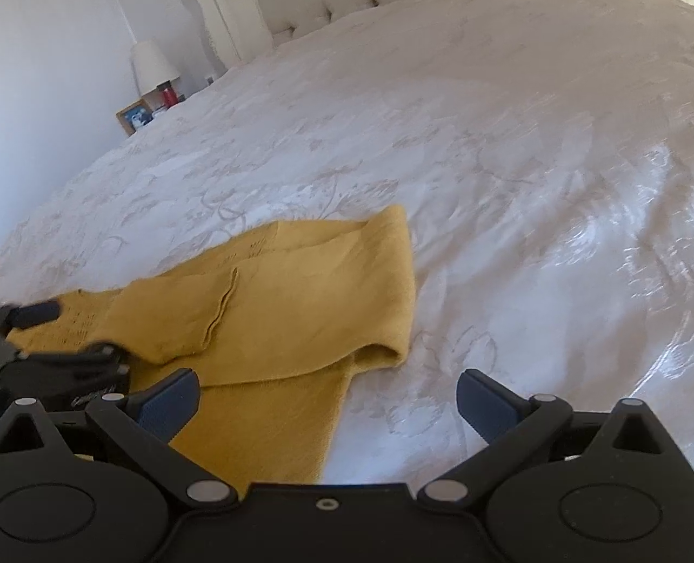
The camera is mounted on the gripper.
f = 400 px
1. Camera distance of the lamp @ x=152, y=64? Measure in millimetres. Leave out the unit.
1359
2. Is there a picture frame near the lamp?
Yes, just beside it.
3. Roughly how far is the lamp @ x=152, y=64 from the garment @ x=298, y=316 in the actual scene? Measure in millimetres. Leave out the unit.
1653
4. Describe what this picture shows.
A partly folded mustard-yellow garment lies on a bed with a shiny pale bedspread, with black gripper parts in the foreground and a lamp and picture frame in the background.
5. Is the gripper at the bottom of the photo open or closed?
The gripper is open, with its two fingers spread apart.
